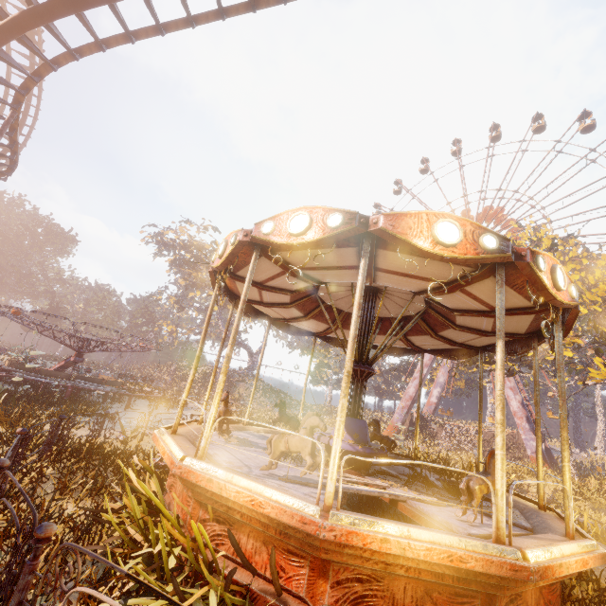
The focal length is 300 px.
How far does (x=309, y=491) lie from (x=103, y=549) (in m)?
3.13

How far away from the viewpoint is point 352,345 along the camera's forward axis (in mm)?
3783

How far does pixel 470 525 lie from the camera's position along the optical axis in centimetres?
412

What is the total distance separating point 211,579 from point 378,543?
1902mm

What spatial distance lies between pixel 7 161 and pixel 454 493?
35418 millimetres

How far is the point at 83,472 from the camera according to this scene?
7078 millimetres

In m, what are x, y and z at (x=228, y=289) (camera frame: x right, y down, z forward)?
(-2.05, -0.38, 8.36)

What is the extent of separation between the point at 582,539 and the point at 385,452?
121 inches

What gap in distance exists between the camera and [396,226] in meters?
4.00

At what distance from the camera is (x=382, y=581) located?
321 cm

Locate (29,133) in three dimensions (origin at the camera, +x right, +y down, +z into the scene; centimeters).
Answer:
(-2261, -1407, 2508)

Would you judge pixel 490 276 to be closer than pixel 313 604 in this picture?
No

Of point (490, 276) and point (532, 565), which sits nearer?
point (532, 565)

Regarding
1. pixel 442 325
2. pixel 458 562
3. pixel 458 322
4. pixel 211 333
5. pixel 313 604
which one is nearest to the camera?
pixel 458 562

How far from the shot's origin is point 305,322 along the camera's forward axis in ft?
31.3

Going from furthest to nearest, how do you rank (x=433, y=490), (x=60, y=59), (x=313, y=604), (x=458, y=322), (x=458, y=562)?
(x=60, y=59), (x=458, y=322), (x=433, y=490), (x=313, y=604), (x=458, y=562)

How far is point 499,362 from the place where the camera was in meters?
3.85

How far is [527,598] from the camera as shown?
3.59m

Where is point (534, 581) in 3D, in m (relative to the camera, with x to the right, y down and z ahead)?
(2.23, 2.68, 2.91)

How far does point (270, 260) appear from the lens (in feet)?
18.1

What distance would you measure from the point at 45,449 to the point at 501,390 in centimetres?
903

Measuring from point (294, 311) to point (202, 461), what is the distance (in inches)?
205
